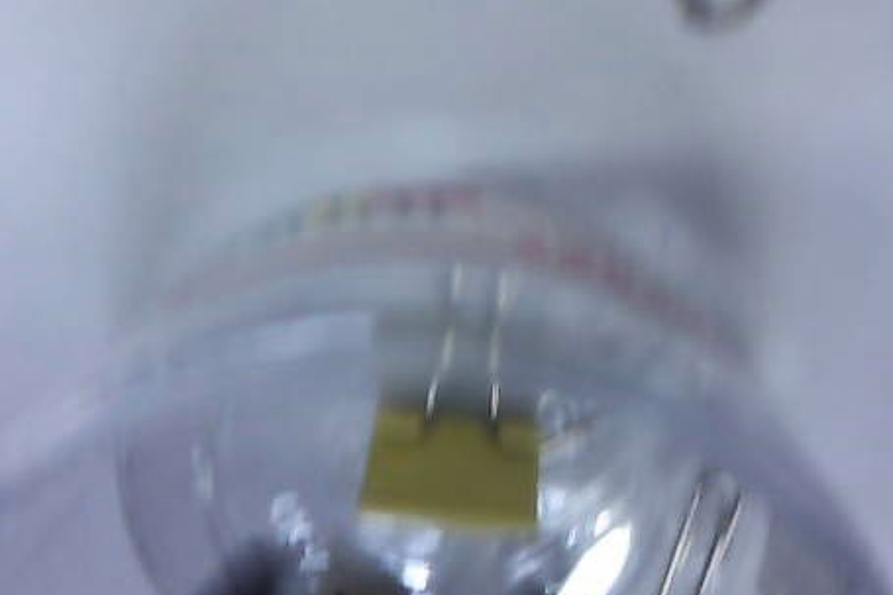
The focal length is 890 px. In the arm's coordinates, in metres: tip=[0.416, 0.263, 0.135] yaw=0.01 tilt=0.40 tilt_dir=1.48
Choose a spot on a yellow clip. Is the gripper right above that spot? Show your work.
Yellow clip: at (454, 470)
Spot straight below the gripper: (431, 405)
Offset right in the image: about 0.003 m
Offset up in the image: about -0.007 m
Image right, in the arm's axes = (cos(yaw), sin(yaw)) = (cos(0.01), sin(0.01)) = (1.000, 0.010)
Image up, in the arm's axes = (-sin(yaw), cos(yaw)) = (-0.010, 1.000)
Move = offset right * image right + offset up * image up = 0.003 * (1.000, 0.010) + (-0.007) * (-0.010, 1.000) = (0.003, -0.007) m
New position = tip + move = (0.416, 0.263) + (0.003, -0.007) = (0.419, 0.256) m
Length of the move = sqrt(0.003^2 + (-0.007)^2) = 0.008 m
Lined up (within 0.02 m)? 0.008 < 0.02, so yes
